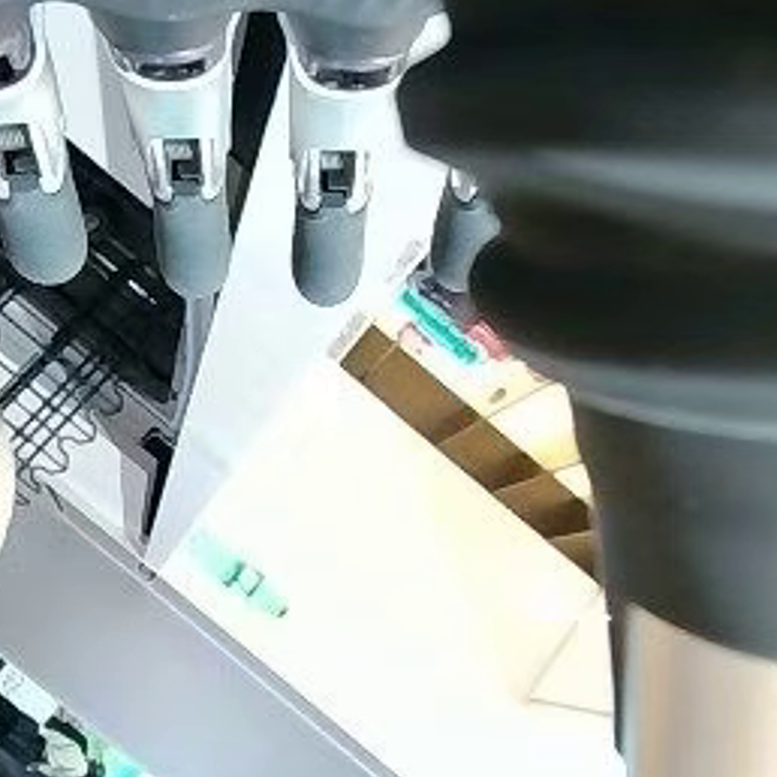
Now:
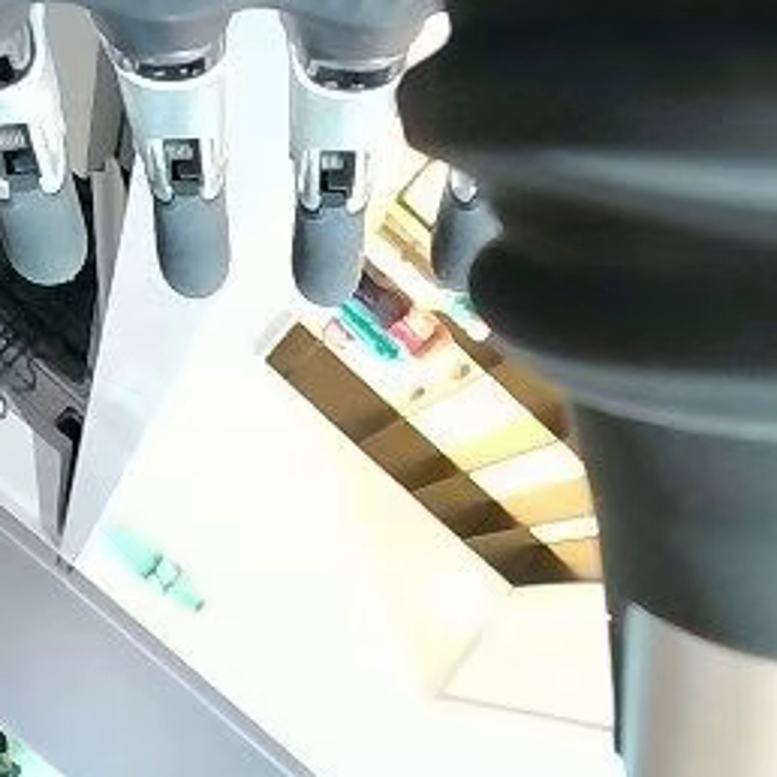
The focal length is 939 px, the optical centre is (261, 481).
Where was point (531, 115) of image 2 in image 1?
on the gripper
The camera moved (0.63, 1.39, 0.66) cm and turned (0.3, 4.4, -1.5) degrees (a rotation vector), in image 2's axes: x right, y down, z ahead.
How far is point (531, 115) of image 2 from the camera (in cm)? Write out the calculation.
In image 1: it moves with the camera, so can't triangulate
Estimated depth ≈ 5.6 cm
